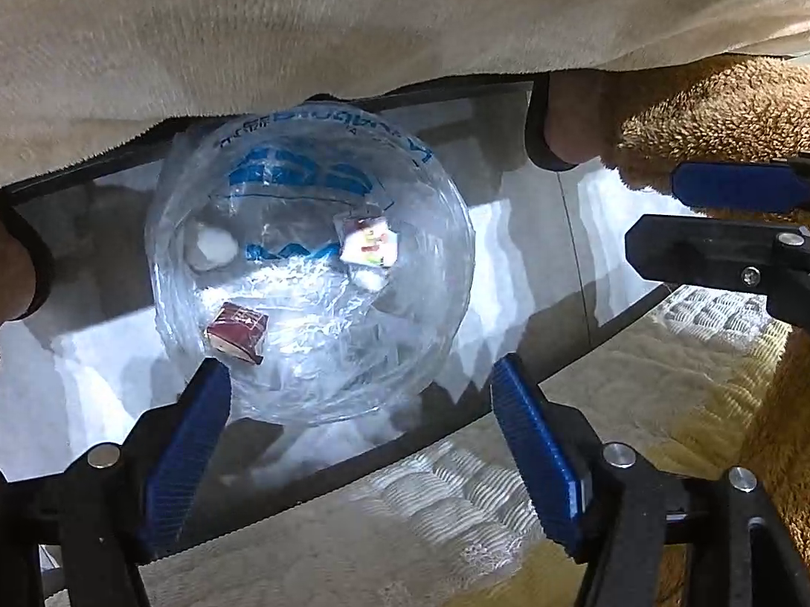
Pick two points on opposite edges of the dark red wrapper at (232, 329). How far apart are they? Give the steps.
True size ≈ 5.3 cm
Endpoints: (210, 322), (263, 341)
Size in the image = √((263 − 210)² + (341 − 322)²) = 56 px
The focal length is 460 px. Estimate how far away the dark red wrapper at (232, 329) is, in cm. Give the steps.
Depth = focal length × true size / size in the image = 460 × 5.3 / 56 = 43.5 cm
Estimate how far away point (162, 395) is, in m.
0.430
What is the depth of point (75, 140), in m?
0.127
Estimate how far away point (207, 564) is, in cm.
29.5
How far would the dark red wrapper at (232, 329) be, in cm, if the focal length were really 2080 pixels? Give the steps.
Depth = focal length × true size / size in the image = 2080 × 5.3 / 56 = 196.9 cm
